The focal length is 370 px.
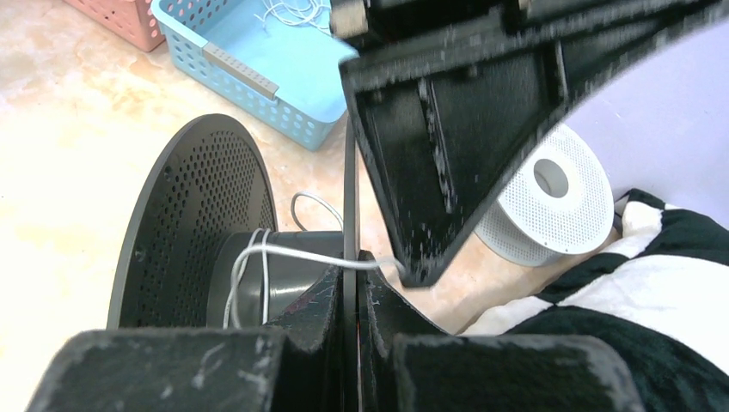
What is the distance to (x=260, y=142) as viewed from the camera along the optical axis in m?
0.427

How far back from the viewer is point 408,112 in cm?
11.2

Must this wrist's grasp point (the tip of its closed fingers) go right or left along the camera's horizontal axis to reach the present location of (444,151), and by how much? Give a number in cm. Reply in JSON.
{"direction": "right", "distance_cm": 2.8}

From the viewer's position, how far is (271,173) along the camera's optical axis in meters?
0.417

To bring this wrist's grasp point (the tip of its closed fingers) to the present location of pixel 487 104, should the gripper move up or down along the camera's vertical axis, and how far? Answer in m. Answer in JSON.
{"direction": "up", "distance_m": 0.051}

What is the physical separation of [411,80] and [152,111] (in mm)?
384

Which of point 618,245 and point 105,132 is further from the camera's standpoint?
point 618,245

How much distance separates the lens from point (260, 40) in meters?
0.474

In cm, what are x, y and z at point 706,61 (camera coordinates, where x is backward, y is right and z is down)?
(-43.8, 40.6, -17.6)

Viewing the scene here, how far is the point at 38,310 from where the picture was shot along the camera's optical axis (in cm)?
30.4

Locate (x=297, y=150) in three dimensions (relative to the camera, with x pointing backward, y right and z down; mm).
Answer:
(-439, -79, -68)

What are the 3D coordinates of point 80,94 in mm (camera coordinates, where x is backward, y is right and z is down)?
(-380, -294, -118)

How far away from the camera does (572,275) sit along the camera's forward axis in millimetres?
431

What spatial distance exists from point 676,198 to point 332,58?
0.528 meters

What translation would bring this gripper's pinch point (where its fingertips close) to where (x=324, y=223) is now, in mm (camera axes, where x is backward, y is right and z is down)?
(-267, -41, -4)

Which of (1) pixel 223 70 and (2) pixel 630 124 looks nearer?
(1) pixel 223 70

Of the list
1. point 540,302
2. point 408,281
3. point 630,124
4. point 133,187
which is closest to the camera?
point 408,281

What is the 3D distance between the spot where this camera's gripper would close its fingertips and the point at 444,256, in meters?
0.040

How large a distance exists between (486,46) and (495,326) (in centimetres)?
32.5

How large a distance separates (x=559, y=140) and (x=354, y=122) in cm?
47.8

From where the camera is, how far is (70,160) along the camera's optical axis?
35.4 cm

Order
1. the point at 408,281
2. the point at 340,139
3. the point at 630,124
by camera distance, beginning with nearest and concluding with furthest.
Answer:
the point at 408,281, the point at 340,139, the point at 630,124

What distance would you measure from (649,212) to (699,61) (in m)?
0.196

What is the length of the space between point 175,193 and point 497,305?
0.402m

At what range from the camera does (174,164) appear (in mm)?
150

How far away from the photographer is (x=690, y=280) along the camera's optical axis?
0.350 m

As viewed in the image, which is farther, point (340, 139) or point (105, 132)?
point (340, 139)
